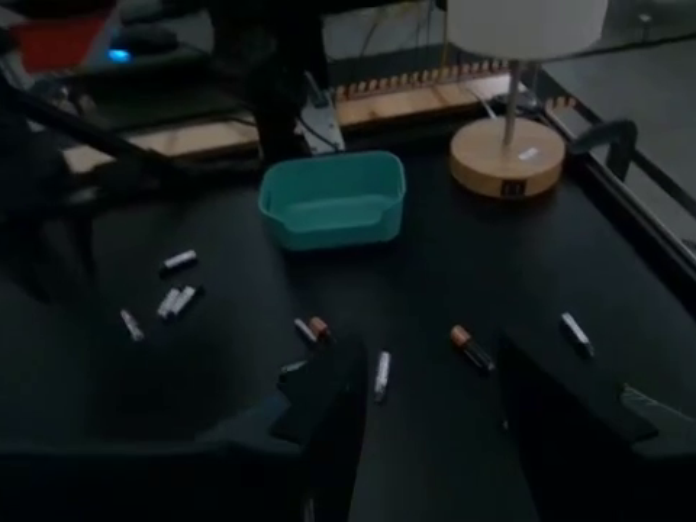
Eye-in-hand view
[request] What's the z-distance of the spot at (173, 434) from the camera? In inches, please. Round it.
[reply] The spot at (173, 434) sits about 15 inches away.
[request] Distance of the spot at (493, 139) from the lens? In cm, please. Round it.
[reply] I'd say 59 centimetres.
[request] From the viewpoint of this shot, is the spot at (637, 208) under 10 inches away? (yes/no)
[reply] No
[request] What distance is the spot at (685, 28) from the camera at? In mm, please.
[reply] Depth: 2882 millimetres.
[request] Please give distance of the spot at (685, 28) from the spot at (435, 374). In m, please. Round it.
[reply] roughly 3.64 metres
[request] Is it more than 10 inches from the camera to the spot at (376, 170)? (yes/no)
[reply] Yes
